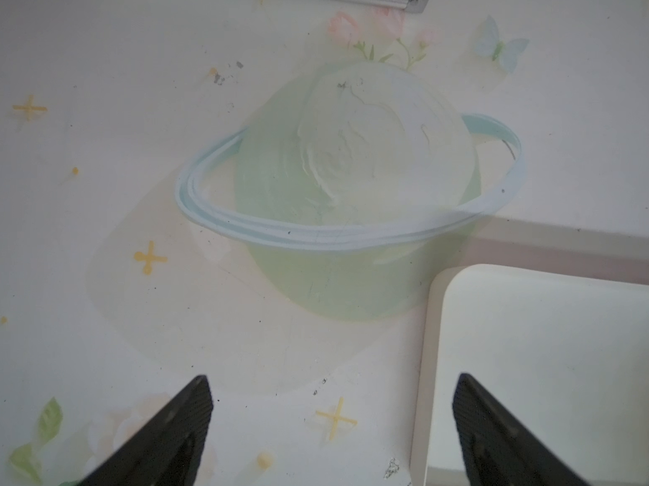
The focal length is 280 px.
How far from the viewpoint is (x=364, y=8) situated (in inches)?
8.57

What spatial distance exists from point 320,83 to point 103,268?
0.21m

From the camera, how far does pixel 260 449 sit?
0.734 feet

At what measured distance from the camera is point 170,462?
77 mm

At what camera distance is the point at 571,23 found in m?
0.22

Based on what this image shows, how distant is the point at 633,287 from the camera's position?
0.21 m

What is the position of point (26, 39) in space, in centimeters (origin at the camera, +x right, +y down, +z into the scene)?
(-22.3, -14.4, 21.6)

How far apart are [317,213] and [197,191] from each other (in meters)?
0.09

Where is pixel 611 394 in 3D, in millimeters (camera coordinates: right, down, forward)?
(239, 118, 227)

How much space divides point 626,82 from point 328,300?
0.30 metres

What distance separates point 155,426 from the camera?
0.07m

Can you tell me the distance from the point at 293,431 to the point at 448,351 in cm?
13.5

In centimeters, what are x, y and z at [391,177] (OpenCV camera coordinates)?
(5.4, -4.9, 22.0)

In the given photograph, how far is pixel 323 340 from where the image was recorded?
0.729 feet

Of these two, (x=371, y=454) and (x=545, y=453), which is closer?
(x=545, y=453)

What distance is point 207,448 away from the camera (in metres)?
0.22

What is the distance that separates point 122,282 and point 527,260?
0.32 metres

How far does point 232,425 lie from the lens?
0.22 metres

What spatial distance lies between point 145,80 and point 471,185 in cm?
26.6

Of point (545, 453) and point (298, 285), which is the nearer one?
point (545, 453)

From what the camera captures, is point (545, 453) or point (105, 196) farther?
point (105, 196)
